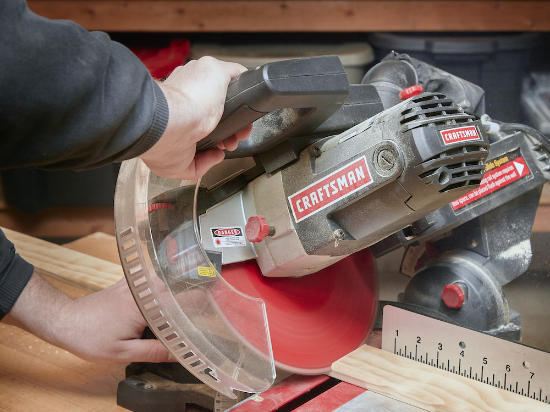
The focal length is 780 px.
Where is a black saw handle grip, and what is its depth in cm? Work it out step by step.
Position in the image: (280, 103)
Endpoints: (198, 144), (344, 71)
Apparent size = sqrt((344 - 198)^2 + (144 - 71)^2) = 163 px
Physical size: about 16.7 cm
Distance = focal length * physical size / apparent size = 780 * 16.7 / 163 = 79.9 cm
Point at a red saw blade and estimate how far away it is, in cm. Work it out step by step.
Position in the image: (313, 310)
Endpoints: (225, 280), (375, 313)
Apparent size = sqrt((375 - 225)^2 + (313 - 280)^2) = 154 px
Physical size: about 18.8 cm
Distance = focal length * physical size / apparent size = 780 * 18.8 / 154 = 95.2 cm
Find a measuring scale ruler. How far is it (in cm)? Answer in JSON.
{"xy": [491, 360], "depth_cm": 89.7}
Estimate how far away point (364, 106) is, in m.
0.917
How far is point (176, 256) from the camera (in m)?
0.848
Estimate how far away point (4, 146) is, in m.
0.670
